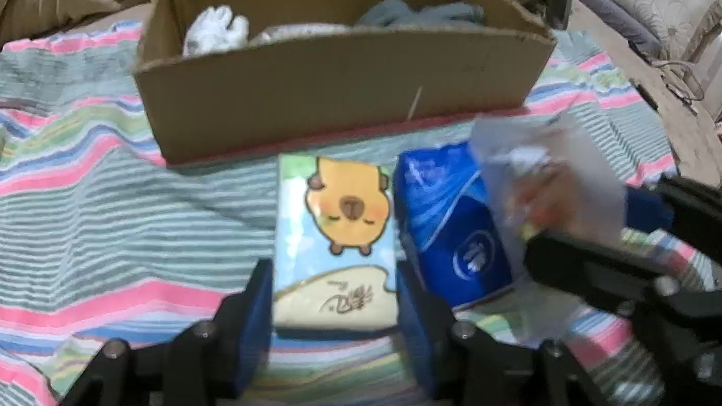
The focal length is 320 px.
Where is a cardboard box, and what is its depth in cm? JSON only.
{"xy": [255, 98], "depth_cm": 13.8}
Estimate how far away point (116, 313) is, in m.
0.10
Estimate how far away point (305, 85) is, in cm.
14.1
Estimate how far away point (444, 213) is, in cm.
12.6
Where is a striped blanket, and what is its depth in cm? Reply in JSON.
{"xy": [68, 240], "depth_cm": 13.0}
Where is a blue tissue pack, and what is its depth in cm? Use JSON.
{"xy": [450, 238], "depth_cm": 12.4}
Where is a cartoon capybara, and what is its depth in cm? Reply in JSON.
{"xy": [347, 200], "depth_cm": 11.4}
